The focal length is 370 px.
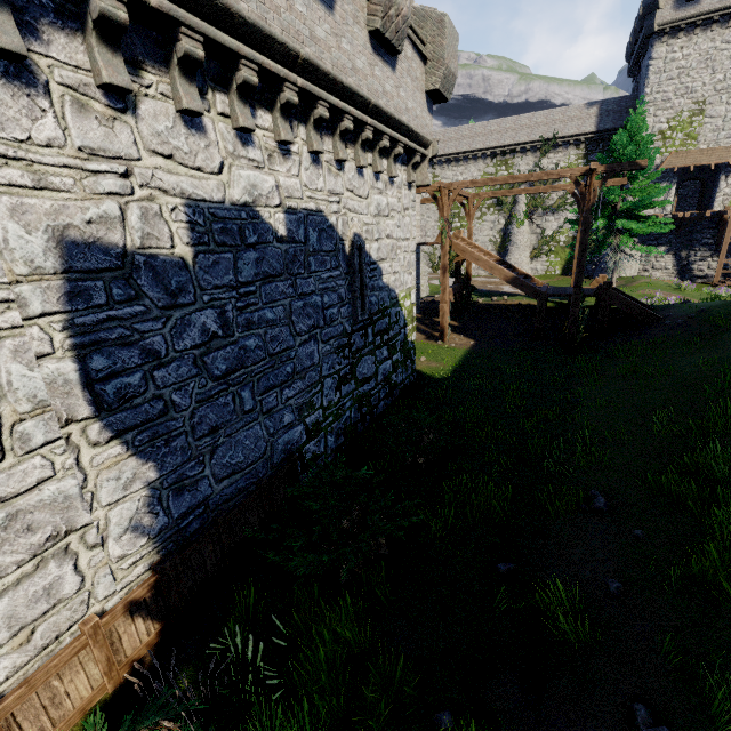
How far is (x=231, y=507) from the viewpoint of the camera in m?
6.61

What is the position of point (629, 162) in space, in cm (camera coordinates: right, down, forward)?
(1041, -798, 1439)

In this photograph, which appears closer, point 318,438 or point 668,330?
point 318,438

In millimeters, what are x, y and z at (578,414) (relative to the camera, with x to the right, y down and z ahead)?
(6356, 1448, 10906)

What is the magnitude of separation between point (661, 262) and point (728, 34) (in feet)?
55.6

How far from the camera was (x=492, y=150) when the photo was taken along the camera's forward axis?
131ft

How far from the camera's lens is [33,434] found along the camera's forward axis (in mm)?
3898

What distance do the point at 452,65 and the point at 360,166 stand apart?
19.0 feet

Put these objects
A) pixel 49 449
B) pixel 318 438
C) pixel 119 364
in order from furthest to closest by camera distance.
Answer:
pixel 318 438
pixel 119 364
pixel 49 449

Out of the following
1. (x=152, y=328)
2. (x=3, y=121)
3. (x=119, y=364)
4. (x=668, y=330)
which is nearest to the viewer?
(x=3, y=121)

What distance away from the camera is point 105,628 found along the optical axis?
4621 millimetres

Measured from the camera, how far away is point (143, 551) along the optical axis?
17.0 feet

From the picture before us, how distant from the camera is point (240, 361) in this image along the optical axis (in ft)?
21.1

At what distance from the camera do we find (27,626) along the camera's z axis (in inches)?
159

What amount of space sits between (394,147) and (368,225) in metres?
2.52

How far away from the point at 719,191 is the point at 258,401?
42.7 metres

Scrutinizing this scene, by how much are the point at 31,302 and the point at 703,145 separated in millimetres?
45205

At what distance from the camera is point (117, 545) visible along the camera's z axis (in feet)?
15.9

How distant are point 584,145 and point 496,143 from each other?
8.50m

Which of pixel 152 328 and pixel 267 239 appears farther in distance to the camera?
pixel 267 239

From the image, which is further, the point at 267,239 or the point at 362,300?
the point at 362,300

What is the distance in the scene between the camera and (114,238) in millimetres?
4422

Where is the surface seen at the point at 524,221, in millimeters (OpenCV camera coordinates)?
(17574, -15936, 40312)
